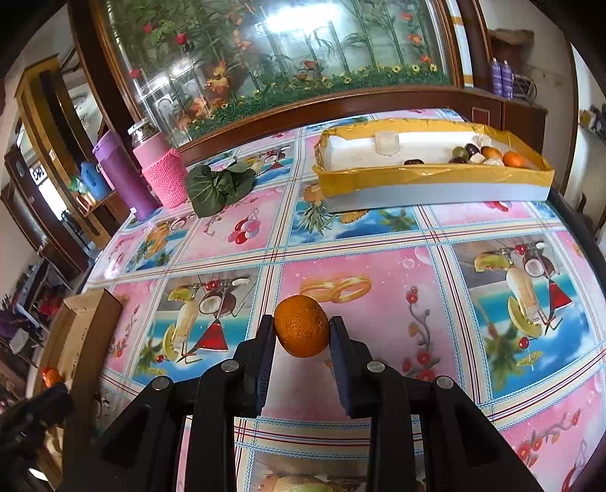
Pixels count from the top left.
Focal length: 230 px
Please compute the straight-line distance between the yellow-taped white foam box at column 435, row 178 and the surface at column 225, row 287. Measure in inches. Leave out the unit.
8.6

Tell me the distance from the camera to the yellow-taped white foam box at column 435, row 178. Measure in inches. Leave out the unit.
6.9

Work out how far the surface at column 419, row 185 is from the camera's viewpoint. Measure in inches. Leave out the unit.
7.3

